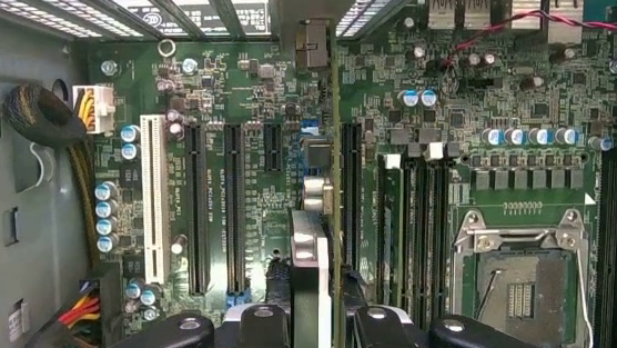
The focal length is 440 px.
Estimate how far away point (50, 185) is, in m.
0.201
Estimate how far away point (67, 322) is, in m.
0.190
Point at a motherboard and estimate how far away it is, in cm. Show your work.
Pixel: (472, 151)
Opposite edges: (96, 155), (599, 191)
Apparent size = sqrt((599 - 96)^2 + (191 - 155)^2) = 504 px
Actual size ≈ 27.4 cm
Distance = focal length * actual size / apparent size = 440 * 27.4 / 504 = 23.9 cm
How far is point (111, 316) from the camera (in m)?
0.219
